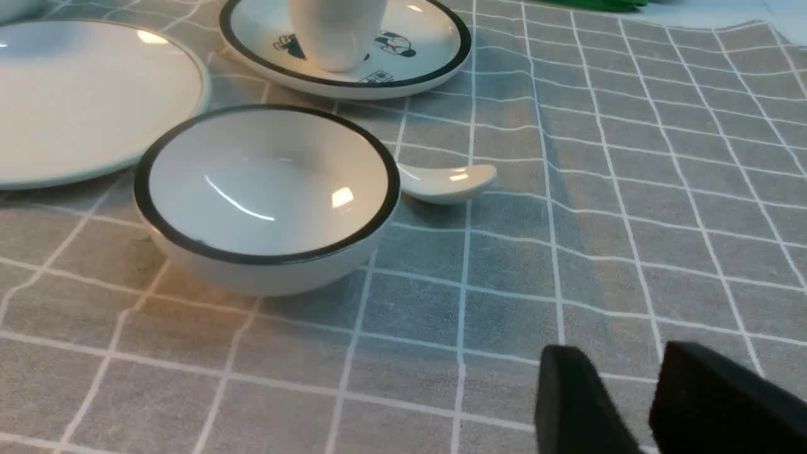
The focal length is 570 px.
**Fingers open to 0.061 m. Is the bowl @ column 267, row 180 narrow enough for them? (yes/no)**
no

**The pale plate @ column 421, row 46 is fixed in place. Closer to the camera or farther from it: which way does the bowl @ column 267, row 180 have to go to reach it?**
farther

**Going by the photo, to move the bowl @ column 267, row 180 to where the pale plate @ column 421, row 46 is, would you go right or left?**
right

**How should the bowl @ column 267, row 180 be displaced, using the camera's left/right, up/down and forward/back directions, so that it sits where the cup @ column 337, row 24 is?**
right 0.023 m, up 0.115 m and forward 0.097 m

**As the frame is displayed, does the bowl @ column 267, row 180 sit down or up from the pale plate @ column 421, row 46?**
down

